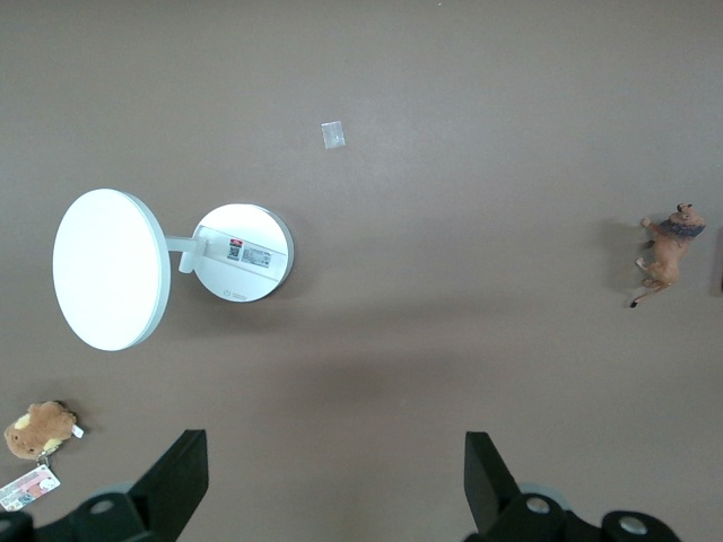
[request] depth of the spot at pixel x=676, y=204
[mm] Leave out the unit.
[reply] 531
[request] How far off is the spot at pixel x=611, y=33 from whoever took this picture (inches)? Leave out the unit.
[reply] 19.8
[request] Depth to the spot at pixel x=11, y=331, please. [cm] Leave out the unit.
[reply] 56.8
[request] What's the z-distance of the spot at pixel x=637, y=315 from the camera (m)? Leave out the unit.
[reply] 0.550
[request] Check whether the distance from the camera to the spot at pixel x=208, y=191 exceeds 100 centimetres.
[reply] No
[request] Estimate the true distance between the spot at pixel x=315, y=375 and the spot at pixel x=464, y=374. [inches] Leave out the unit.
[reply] 7.6
